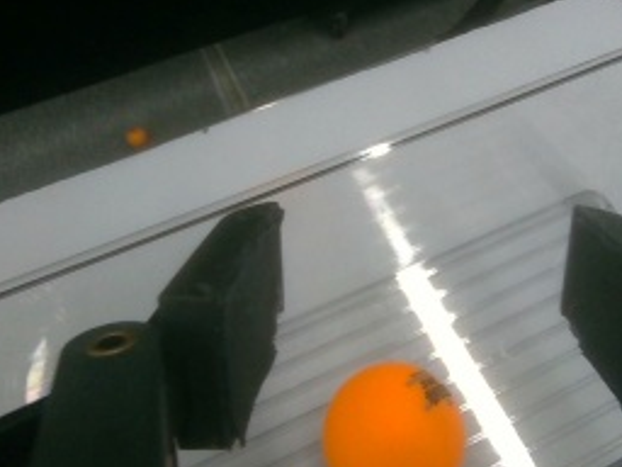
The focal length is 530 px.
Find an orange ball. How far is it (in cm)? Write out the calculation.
Position in the image: (392, 429)
Opposite edges: (324, 429), (462, 429)
Apparent size = 462 − 324 = 138 px
Real size ≈ 3.8 cm
Distance from the camera = focal length × real size ÷ apparent size = 530 × 3.8 ÷ 138 = 14.6 cm
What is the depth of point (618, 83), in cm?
17.8
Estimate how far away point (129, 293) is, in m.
0.153
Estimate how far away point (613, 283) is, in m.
0.085
